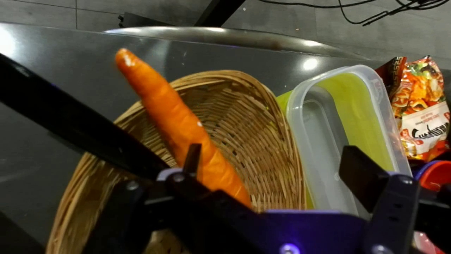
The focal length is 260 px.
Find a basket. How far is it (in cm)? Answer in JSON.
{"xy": [253, 141], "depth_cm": 22.8}
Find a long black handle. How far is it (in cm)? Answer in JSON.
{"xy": [70, 114], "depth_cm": 14.4}
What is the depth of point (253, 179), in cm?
24.2
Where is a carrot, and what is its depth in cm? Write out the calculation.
Position in the image: (197, 137)
Endpoints: (164, 143), (198, 119)
Size in the image = sqrt((198 - 164)**2 + (143 - 119)**2) = 42 px
Actual size ~ 2.6 cm
Depth = focal length * actual size / size in the image = 260 * 2.6 / 42 = 16.1 cm
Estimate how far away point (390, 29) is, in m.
1.797
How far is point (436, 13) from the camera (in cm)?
203.2
